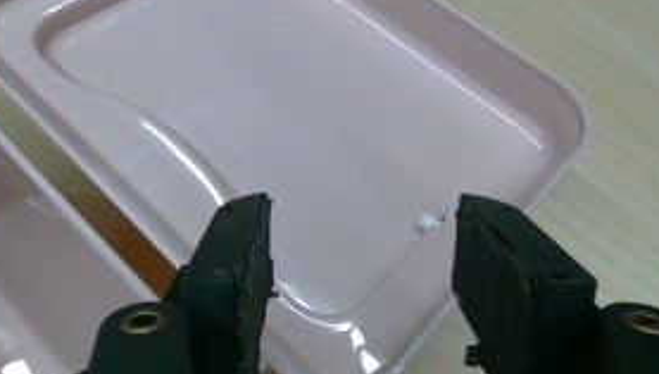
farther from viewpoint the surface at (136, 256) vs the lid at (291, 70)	the surface at (136, 256)
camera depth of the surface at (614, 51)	0.346 metres
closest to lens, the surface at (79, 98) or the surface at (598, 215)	the surface at (79, 98)
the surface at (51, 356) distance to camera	0.253 metres
